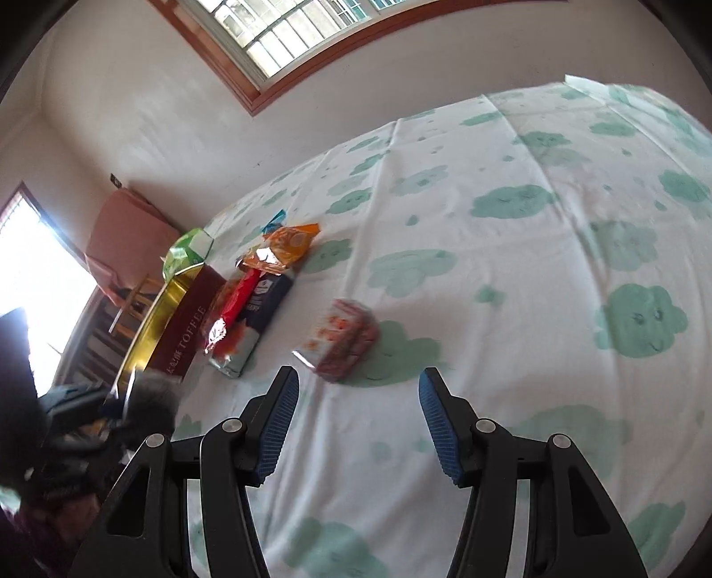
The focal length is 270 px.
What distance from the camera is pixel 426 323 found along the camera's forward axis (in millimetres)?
161

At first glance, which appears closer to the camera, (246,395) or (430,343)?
(430,343)

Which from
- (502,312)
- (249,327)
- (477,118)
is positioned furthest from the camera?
(477,118)

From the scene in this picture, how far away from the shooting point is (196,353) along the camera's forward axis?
0.994 ft

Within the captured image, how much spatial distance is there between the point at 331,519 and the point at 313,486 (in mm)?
24

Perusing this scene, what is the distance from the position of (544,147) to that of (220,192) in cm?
192.3

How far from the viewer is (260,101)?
1015 mm

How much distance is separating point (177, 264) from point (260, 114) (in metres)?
1.031

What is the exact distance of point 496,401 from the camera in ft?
0.368

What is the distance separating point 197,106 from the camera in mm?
1069

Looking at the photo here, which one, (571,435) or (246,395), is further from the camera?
(246,395)

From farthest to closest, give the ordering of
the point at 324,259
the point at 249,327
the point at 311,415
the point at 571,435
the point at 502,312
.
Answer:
the point at 324,259 → the point at 249,327 → the point at 311,415 → the point at 502,312 → the point at 571,435

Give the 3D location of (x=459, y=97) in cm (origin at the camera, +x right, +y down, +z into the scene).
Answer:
(40.7, -80.7, 80.6)

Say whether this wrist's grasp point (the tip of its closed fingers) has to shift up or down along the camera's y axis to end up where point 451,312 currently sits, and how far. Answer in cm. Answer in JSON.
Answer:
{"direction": "up", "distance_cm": 3.0}

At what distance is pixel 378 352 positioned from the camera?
166 mm

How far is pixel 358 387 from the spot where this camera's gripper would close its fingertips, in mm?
33

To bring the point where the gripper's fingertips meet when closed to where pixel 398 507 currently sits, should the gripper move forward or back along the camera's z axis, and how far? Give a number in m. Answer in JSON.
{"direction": "back", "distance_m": 0.026}

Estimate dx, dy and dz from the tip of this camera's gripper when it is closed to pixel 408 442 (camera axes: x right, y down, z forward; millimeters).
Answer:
(25, 34, -6)

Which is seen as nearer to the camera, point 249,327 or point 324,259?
point 249,327

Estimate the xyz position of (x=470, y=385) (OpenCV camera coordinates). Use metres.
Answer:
(0.057, 0.042, 0.124)

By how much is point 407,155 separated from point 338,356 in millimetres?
281

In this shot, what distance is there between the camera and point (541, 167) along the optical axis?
0.181 meters

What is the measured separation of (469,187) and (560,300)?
0.140 metres

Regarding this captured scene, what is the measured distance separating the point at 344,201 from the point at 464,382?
26.6 cm

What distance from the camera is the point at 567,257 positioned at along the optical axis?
0.129 metres

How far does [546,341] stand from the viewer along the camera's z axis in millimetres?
113

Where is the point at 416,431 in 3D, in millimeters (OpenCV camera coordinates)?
(30, 65, 124)
